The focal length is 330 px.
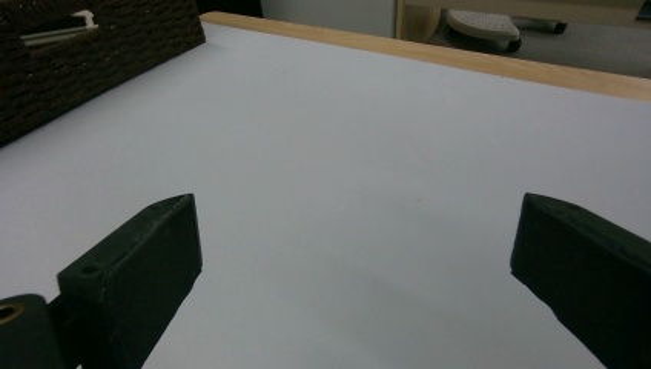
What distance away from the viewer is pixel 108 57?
420mm

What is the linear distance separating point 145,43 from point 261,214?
1.126 ft

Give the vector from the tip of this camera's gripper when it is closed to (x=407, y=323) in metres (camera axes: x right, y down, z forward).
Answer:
(0.041, 0.074, 0.085)

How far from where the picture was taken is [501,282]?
210 mm

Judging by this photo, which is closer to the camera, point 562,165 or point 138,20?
point 562,165

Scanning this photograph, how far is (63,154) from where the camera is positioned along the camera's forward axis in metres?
0.346

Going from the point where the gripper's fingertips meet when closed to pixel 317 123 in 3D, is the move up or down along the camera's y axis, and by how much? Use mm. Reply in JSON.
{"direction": "up", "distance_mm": 72}

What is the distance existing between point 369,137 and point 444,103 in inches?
3.80

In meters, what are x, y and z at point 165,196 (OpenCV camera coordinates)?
(-0.139, 0.009, 0.290)

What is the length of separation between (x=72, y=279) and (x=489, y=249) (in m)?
0.232

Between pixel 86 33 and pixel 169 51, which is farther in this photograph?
pixel 169 51

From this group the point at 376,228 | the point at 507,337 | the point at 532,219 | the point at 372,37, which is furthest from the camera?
the point at 372,37

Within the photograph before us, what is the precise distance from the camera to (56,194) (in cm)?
30.3

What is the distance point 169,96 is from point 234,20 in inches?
11.15

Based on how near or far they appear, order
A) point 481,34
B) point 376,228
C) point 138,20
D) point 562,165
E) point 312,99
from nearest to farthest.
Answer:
point 376,228 → point 562,165 → point 312,99 → point 138,20 → point 481,34

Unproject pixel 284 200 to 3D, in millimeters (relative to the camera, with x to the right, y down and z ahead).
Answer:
(-32, 13, 274)

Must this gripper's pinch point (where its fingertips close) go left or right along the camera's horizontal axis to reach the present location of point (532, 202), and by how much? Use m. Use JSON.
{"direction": "right", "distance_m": 0.044}

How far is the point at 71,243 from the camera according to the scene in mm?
261

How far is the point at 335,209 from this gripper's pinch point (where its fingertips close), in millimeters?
152

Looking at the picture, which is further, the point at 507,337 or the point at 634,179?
the point at 634,179

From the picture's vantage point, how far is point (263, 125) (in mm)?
353

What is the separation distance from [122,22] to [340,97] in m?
0.296

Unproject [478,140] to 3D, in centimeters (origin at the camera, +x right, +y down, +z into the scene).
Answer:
(14.2, -4.1, 30.6)

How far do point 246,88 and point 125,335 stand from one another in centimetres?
38.3

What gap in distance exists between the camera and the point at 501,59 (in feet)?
1.456

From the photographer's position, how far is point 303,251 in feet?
0.784

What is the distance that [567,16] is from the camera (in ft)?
3.693
